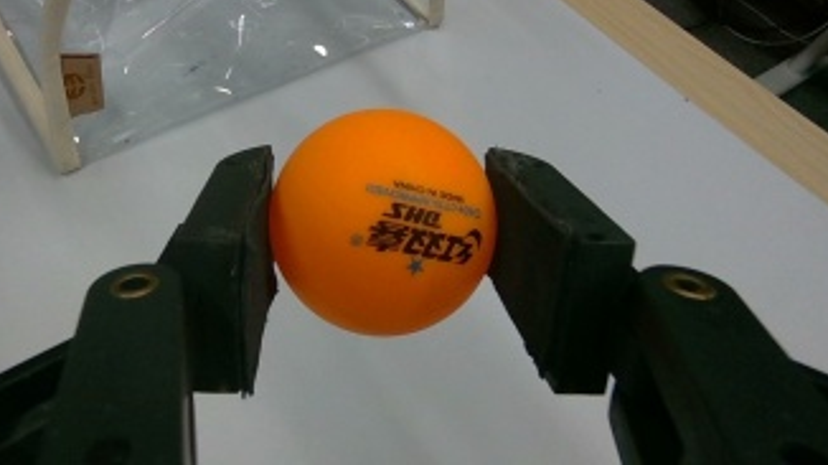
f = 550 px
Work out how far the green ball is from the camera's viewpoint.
I can't answer that: there isn't a green ball in the photo.

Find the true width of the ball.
3.2 centimetres.

